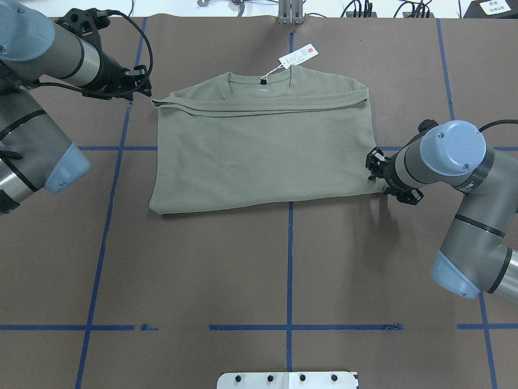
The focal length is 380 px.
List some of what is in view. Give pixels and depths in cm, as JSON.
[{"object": "metal clamp bracket", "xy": [240, 4], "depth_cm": 118.9}, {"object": "aluminium frame post", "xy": [290, 12], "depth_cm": 99.1}]
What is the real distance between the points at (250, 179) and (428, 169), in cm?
42.7
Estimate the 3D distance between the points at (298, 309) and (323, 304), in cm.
5.3
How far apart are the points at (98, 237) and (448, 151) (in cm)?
72.5
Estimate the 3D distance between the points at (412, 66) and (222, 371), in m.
0.848
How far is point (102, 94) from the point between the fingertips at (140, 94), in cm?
14.0
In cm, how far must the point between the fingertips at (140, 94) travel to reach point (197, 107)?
14.4
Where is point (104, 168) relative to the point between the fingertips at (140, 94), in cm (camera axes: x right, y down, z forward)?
-10.7, 15.5, 6.1
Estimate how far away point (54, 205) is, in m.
0.840
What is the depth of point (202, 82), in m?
0.960
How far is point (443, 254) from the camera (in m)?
0.574
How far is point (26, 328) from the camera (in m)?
0.751
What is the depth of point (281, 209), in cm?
84.6
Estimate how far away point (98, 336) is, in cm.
74.5
